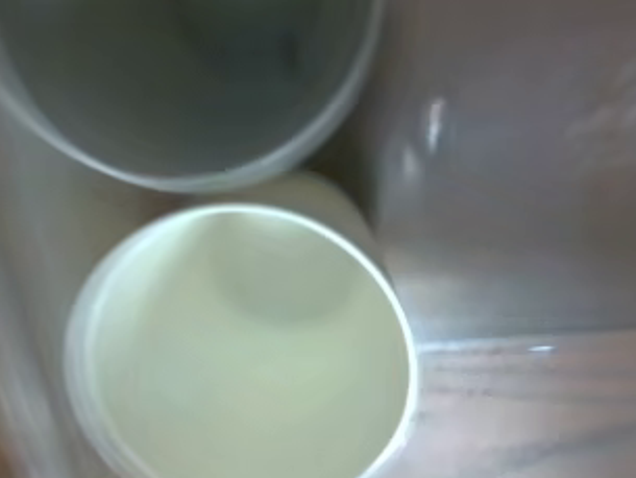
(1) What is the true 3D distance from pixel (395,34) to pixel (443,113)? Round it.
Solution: Approx. 3 cm
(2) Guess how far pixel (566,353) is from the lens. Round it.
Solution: Approx. 25 cm
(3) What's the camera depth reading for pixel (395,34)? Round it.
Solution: Approx. 22 cm
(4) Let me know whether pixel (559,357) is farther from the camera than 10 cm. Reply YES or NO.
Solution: YES
